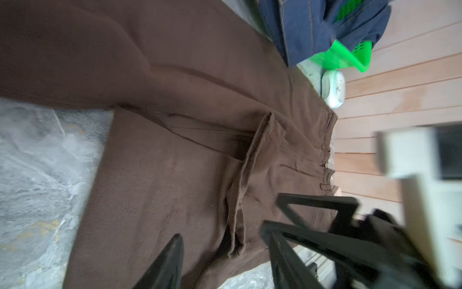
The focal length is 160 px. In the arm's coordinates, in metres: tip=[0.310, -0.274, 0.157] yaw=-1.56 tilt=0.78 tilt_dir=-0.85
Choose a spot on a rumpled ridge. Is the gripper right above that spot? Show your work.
Rumpled ridge: pixel (240, 200)
Where the gripper would land: (159, 195)
Offset right in the image ≈ 0.086 m
Offset up in the image ≈ -0.009 m
Image right, in the arm's axes = (cos(yaw), sin(yaw)) = (cos(-1.56), sin(-1.56)) = (0.011, -1.000)
Image up, in the arm's axes = (-sin(yaw), cos(yaw)) = (1.000, 0.011)
Move = offset right × image right + offset up × image up = 0.086 × (0.011, -1.000) + (-0.009) × (1.000, 0.011) = (-0.008, -0.086) m
Goal = tip + move = (0.310, -0.274) + (-0.008, -0.086) = (0.302, -0.360) m
Length of the move = √((-0.008)² + (-0.086)²) = 0.086 m
Lined up (within 0.02 m)? 0.086 ≥ 0.02, so no
